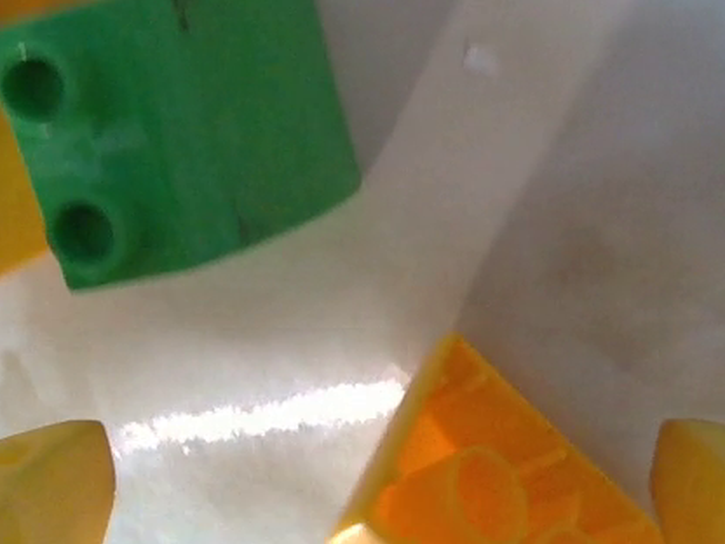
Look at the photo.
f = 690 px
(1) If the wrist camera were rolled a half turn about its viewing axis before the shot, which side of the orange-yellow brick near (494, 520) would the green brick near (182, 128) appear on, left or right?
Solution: Right
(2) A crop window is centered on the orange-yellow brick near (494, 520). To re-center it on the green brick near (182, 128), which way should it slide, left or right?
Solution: Left
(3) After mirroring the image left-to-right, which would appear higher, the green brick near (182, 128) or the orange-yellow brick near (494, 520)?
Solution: The green brick
